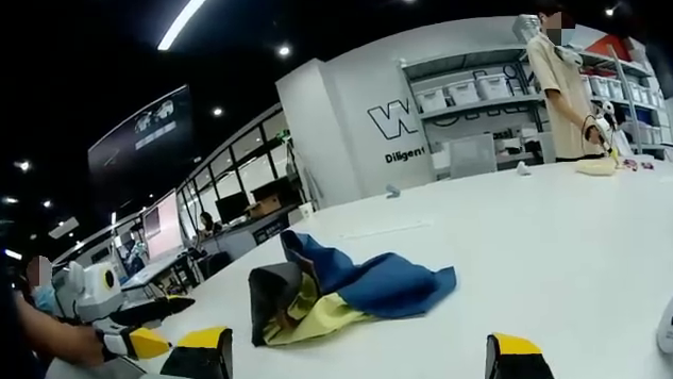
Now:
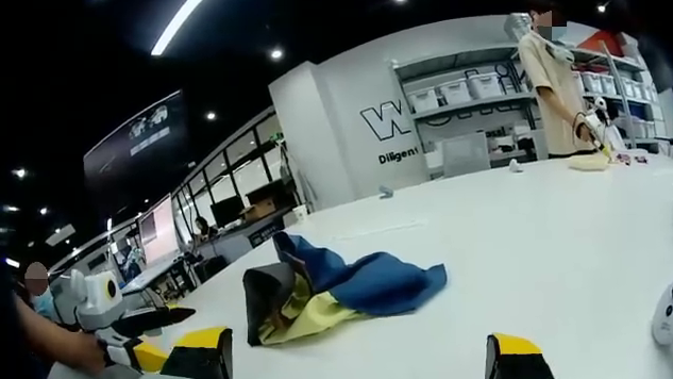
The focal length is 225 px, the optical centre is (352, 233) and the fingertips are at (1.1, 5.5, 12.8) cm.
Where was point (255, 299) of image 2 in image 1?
[261, 299]
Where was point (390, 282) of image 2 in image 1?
[399, 284]
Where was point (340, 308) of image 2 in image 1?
[349, 309]
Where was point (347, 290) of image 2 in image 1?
[355, 291]
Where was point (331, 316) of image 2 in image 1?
[339, 318]
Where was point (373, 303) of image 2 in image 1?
[382, 306]
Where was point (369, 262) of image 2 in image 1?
[378, 263]
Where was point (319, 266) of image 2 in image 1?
[328, 266]
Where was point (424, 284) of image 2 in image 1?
[434, 287]
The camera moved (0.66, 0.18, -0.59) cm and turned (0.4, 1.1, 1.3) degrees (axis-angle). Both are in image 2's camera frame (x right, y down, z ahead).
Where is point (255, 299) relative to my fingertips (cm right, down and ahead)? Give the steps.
Match in image 1: (261, 299)
Lens distortion: small
With the camera's turn undone = (261, 299) rotated by (-0.4, -1.1, -1.3) degrees = (257, 303)
Shift in y = 303 - 299 = 4 px, too small to triangulate
Depth by eye ~ 26.7 cm
Right of the camera ~ -12.7 cm
Down from the camera ~ 8.7 cm
From the fingertips = (right, down, depth) - fingertips = (-12.7, 8.7, 26.7) - (1.1, 5.5, 12.8) = (-13.8, 3.2, 13.9) cm
Between the fingers? no
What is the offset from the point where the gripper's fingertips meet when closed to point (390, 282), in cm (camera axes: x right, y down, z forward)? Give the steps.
Match in image 1: (399, 284)
Lens distortion: small
With the camera's turn undone = (399, 284) rotated by (-0.4, -1.1, -1.3) degrees = (396, 284)
Shift in x = 396 - 390 = 6 px, too small to triangulate
Depth by eye ~ 27.7 cm
Right of the camera ~ 4.8 cm
Down from the camera ~ 6.2 cm
From the fingertips = (right, down, depth) - fingertips = (4.8, 6.2, 27.7) - (1.1, 5.5, 12.8) = (3.7, 0.7, 14.9) cm
Between the fingers? no
